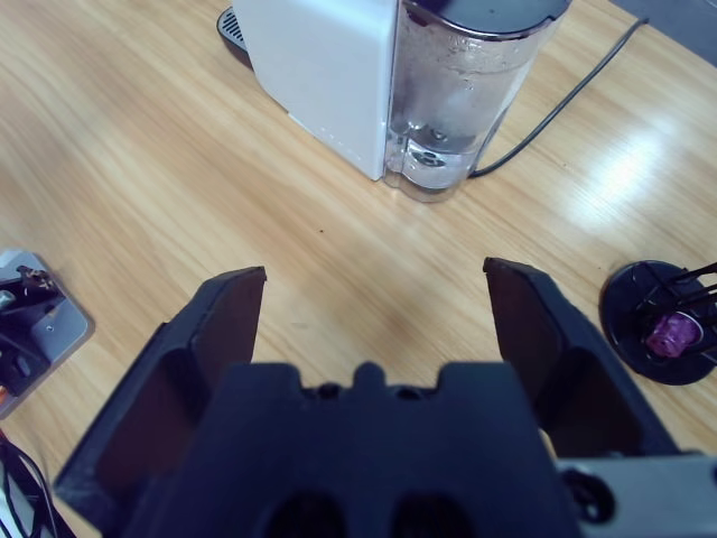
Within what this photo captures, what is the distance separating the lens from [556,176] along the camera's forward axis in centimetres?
33.8

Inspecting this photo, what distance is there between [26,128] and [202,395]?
0.470 metres

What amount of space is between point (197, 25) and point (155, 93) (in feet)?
0.366

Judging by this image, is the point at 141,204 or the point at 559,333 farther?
the point at 141,204

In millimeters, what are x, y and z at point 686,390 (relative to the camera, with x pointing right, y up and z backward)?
(272, -90, -277)

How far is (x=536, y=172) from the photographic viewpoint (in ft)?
1.114

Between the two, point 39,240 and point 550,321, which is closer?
point 550,321

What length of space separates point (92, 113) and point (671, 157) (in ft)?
2.053

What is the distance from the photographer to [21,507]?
241 millimetres

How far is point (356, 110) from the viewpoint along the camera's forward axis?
0.265m

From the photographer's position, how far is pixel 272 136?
1.140 ft

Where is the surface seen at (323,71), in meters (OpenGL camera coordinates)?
(-0.035, 0.166, -0.258)

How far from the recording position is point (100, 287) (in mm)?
295

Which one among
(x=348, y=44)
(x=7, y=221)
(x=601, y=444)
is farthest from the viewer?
(x=7, y=221)

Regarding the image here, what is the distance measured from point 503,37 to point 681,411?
32.1cm

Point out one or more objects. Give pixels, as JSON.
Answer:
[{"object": "water tank", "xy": [459, 101]}]

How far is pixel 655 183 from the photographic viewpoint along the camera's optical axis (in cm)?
33.8

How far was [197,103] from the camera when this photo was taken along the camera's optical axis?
358 millimetres
